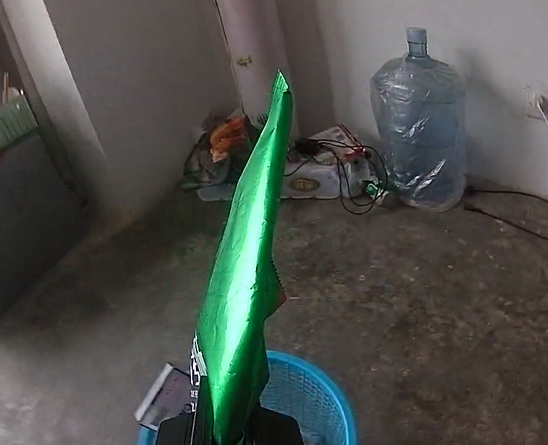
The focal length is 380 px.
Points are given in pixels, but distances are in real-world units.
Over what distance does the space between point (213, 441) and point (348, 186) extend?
105.2cm

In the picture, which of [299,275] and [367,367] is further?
[299,275]

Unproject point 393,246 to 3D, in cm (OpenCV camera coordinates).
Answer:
(30.1, 5.3, 92.0)

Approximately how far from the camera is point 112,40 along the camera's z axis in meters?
1.034

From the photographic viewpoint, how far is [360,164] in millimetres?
1112

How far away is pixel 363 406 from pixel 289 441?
59.5 centimetres

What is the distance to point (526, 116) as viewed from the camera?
928 mm

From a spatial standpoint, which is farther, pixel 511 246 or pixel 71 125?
pixel 71 125

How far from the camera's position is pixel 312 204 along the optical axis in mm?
1120

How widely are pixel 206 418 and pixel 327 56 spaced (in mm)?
1281

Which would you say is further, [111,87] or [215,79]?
[215,79]

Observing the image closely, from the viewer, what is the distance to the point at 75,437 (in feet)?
1.948

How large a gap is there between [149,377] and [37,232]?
67.0 cm

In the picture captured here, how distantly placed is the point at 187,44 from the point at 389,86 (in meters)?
0.779

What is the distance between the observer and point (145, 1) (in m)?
1.094

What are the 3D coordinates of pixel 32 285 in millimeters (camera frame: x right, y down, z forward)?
(-782, 178, 1034)

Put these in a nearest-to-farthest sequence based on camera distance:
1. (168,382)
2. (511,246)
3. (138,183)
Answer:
(168,382), (511,246), (138,183)

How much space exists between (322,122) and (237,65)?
0.376 m

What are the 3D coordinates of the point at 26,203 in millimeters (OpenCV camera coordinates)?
(-753, -91, 990)

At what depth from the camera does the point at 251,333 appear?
0.087m

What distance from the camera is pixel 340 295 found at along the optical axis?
2.671 ft

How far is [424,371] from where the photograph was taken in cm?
62.6

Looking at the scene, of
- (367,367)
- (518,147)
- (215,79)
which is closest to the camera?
(367,367)
